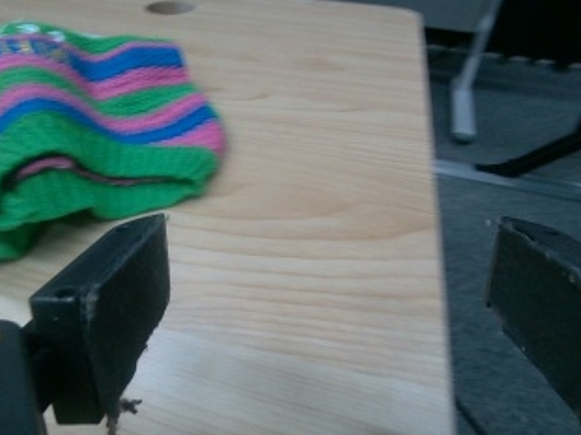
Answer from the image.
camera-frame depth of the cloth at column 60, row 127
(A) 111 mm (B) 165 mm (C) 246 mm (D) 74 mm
(B) 165 mm

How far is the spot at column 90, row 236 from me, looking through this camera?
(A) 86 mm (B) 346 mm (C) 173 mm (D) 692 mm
(C) 173 mm

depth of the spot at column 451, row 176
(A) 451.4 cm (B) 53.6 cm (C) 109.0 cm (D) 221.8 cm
(C) 109.0 cm

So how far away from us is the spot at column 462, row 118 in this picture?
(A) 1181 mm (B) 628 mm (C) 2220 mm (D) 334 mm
(A) 1181 mm

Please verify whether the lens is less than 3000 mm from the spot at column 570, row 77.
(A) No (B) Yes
(B) Yes

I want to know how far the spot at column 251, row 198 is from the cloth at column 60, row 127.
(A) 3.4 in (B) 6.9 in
(A) 3.4 in

